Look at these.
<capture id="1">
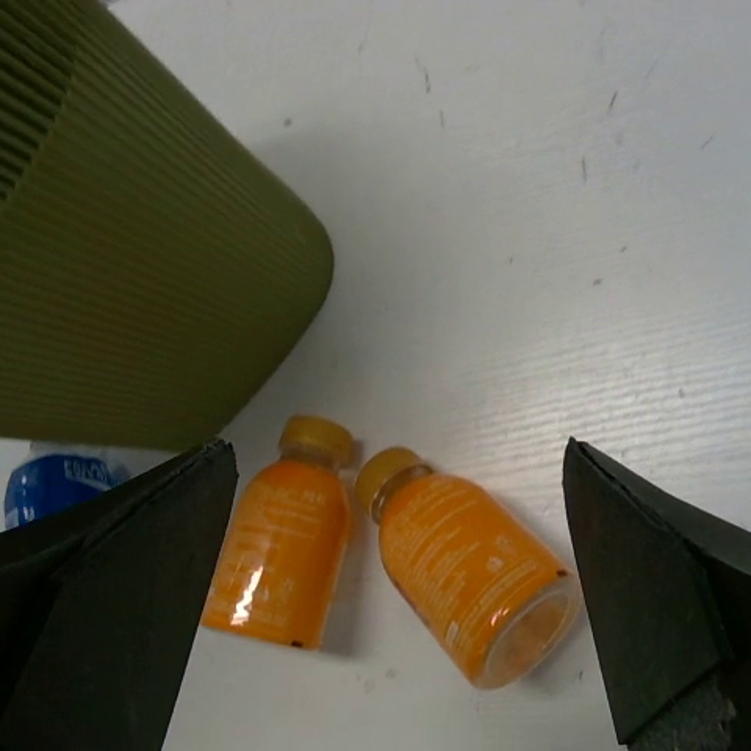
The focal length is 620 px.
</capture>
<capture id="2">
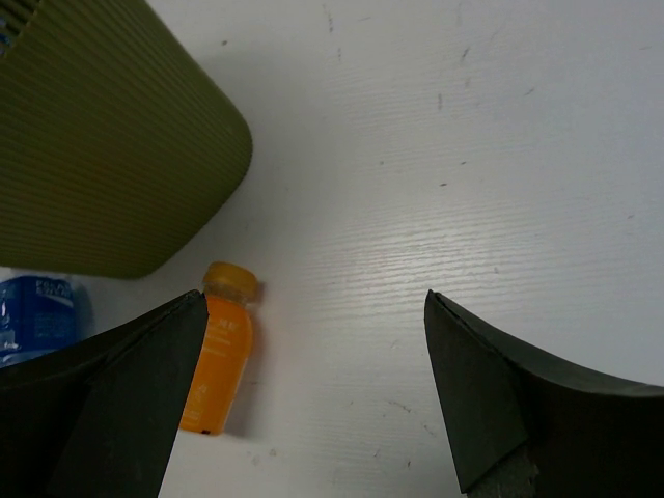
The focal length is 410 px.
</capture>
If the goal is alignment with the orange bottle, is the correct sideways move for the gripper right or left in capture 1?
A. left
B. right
B.

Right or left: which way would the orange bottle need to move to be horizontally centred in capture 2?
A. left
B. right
B.

